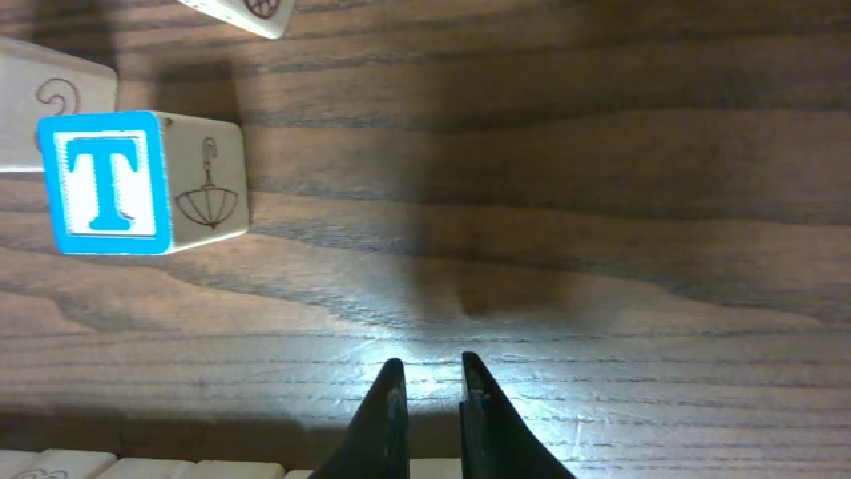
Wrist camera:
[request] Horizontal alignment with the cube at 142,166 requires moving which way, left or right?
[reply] Measured against the claw, the cube at 142,166 lies left.
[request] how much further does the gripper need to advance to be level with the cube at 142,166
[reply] In the pointing direction, the distance still to close between the jaws and the cube at 142,166 is 1.6 centimetres.
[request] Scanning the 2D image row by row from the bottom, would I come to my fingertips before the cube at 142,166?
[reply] Yes.
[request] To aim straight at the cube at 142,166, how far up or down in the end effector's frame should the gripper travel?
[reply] The up/down move of the end effector in its own frame that lines it up with the cube at 142,166 is 4.7 centimetres up.
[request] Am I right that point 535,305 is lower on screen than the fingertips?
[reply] No.
